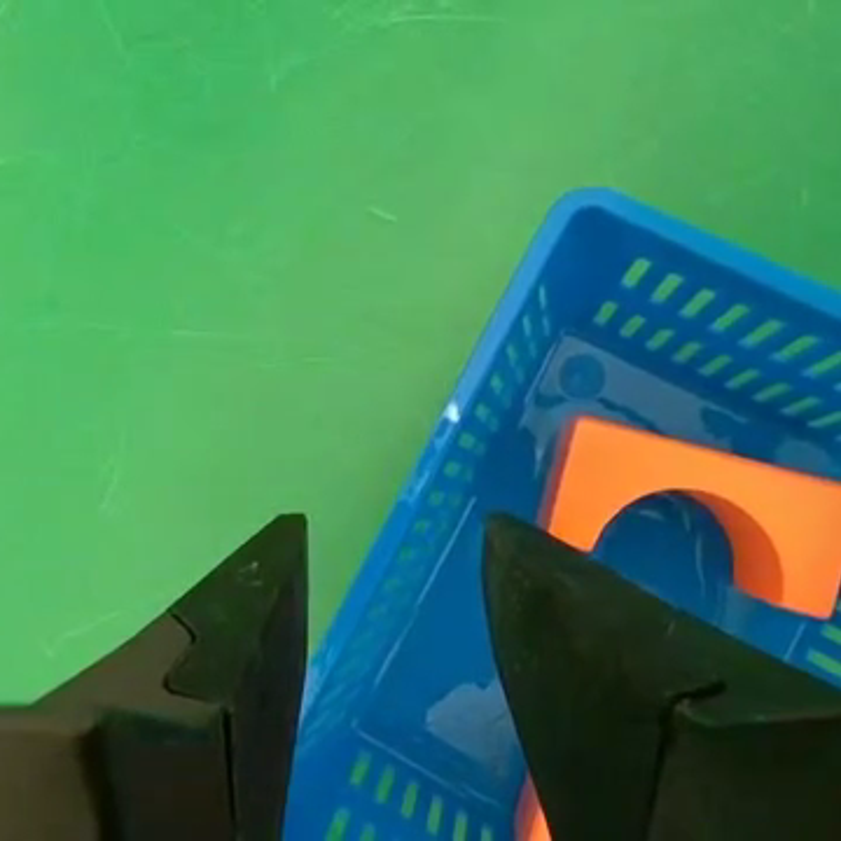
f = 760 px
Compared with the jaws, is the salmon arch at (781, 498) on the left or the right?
Right.
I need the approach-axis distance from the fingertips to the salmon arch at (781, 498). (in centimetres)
Around 4.6 centimeters.
